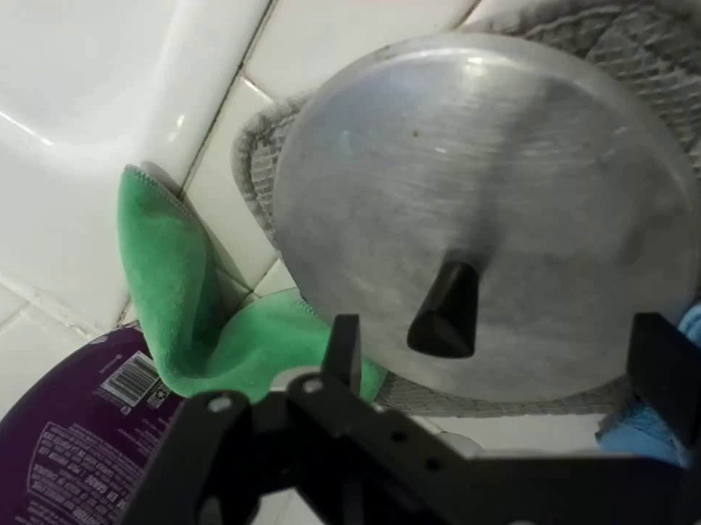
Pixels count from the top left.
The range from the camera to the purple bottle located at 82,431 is 28.4cm.
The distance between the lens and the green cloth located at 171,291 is 24.8cm.
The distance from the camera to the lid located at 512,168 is 15.9cm.
